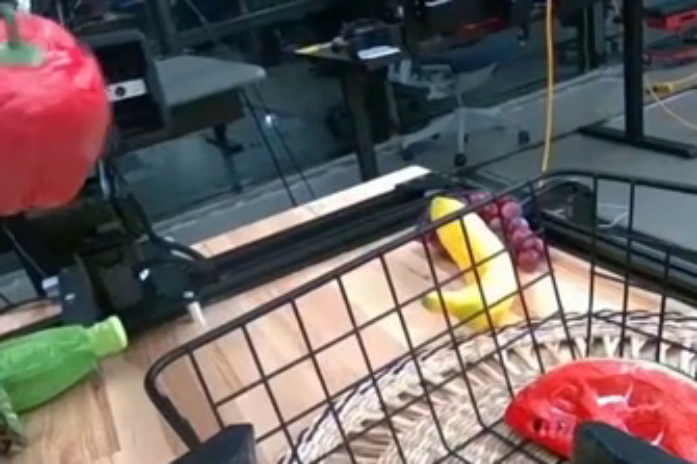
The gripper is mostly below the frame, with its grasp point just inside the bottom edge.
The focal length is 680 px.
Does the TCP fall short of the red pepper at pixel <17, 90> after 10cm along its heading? yes
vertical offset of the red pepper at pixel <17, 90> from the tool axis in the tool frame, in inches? 2.1in up
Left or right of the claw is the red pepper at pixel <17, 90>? left
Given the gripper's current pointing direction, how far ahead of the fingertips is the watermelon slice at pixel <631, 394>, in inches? about 9.2in
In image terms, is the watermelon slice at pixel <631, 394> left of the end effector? no
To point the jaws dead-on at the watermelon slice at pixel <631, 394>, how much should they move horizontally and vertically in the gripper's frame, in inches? 5.3in to the right; 4.0in down
